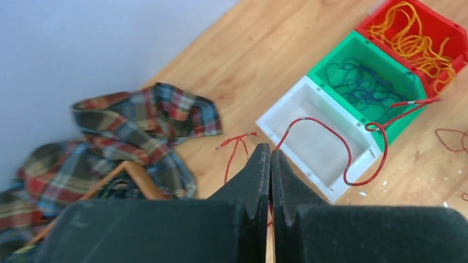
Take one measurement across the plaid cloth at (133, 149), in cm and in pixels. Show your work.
True span ≈ 39.8 cm
Edges: (3, 194), (219, 121)
Apparent span = √((219 − 3)² + (194 − 121)²) = 228 px
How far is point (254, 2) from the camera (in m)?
0.668
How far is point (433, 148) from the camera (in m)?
0.512
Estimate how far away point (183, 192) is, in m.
0.521
